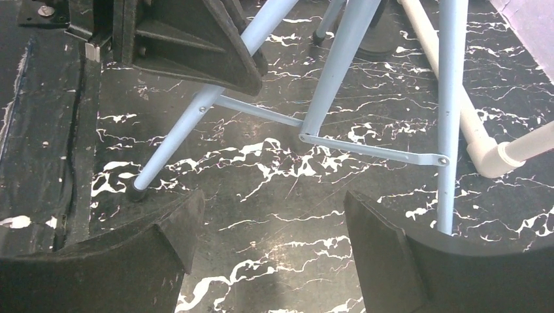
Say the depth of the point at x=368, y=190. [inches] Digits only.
13.5
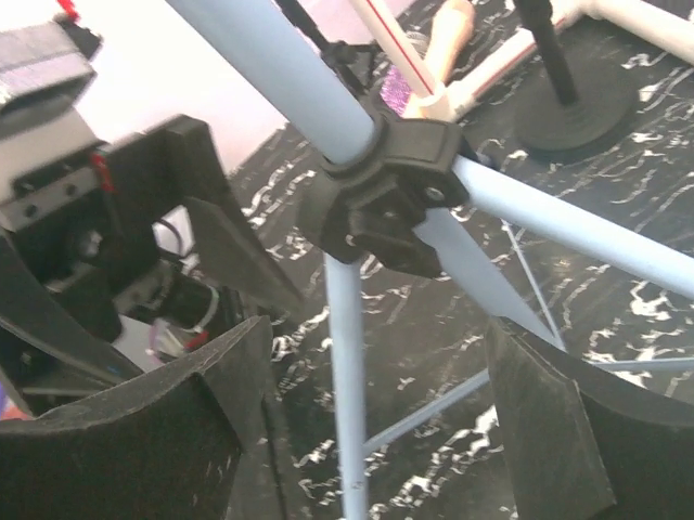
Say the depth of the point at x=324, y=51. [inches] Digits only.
22.5
